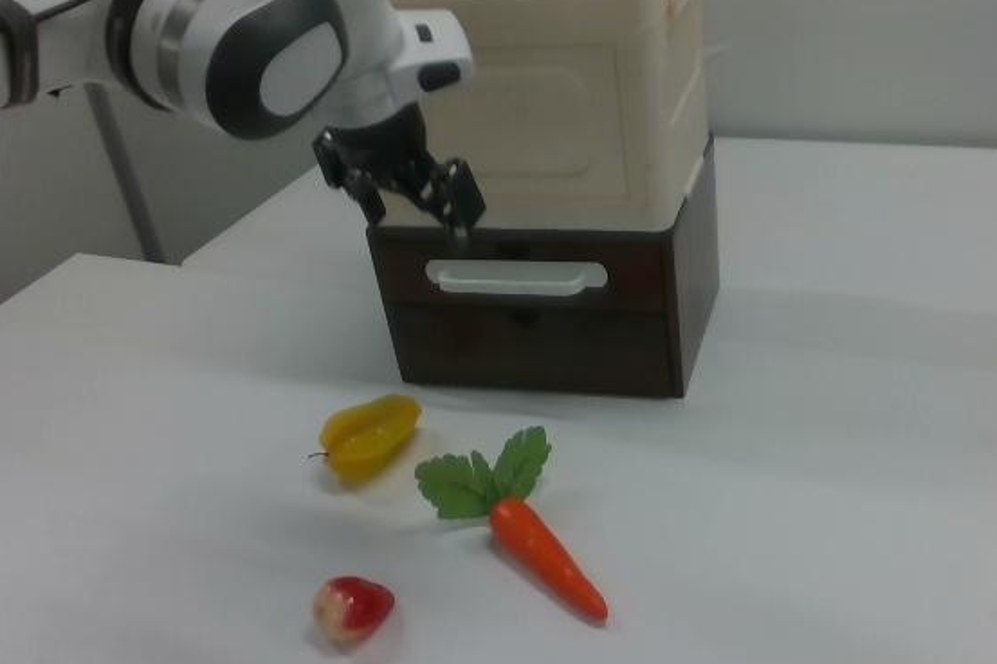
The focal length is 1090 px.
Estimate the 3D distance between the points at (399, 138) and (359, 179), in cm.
8.9
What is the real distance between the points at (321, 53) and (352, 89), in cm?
7.5
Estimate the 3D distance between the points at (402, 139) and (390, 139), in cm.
1.1
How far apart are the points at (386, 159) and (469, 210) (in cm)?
8.9
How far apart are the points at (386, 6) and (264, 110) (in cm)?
13.8
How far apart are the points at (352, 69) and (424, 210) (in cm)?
16.3
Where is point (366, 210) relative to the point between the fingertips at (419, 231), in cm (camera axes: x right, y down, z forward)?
-4.6, -1.9, -0.6
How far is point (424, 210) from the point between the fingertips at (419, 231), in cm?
7.2
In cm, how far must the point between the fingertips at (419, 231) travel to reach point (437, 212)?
7.2
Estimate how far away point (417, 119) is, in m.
0.864
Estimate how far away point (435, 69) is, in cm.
81.5
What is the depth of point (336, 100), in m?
0.802
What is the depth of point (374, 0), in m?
0.757
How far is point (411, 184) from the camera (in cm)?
90.6
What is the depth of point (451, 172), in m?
0.879
